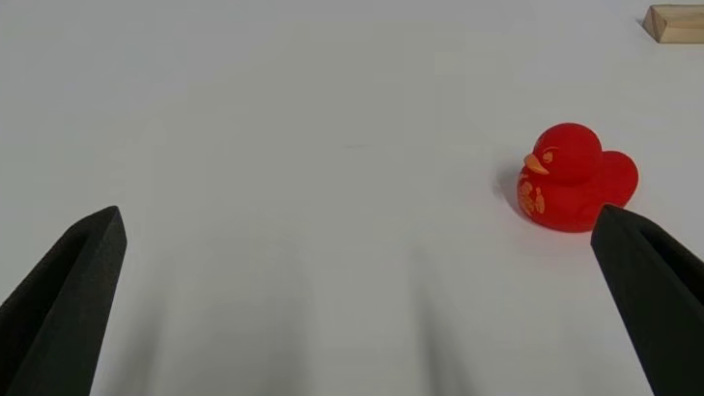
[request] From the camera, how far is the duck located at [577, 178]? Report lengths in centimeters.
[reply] Approximately 26.0 cm
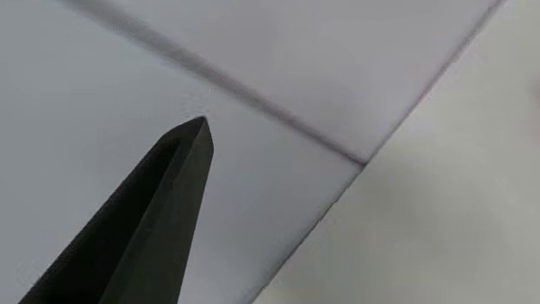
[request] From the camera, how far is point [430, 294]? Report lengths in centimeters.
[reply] Approximately 41.1 cm
